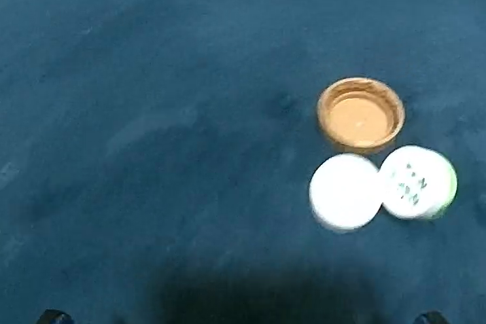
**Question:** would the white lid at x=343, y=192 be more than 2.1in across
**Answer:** No.

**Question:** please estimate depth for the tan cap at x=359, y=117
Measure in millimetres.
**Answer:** 182mm.

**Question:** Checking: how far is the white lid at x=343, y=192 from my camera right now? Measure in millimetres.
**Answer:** 163mm.

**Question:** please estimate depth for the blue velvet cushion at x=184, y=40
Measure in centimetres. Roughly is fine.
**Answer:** 22cm.

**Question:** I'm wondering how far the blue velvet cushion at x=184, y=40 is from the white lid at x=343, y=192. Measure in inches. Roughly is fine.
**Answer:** 5in.

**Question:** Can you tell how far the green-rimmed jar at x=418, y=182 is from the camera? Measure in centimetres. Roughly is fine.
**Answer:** 15cm.

